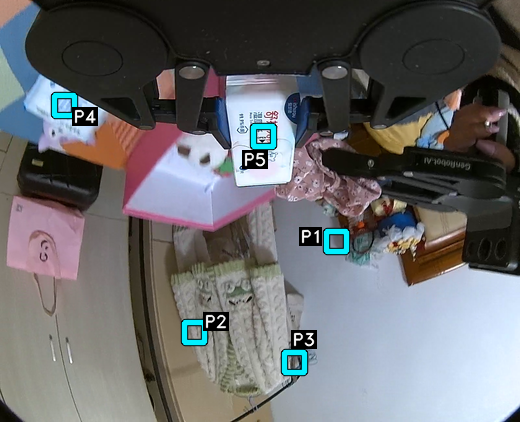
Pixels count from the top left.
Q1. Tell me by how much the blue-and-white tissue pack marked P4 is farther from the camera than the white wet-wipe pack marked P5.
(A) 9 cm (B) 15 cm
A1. A

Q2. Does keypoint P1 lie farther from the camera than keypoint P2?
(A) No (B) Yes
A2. B

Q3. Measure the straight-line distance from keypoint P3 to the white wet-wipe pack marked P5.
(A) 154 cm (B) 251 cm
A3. A

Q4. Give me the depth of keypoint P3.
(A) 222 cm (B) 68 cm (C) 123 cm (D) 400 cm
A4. C

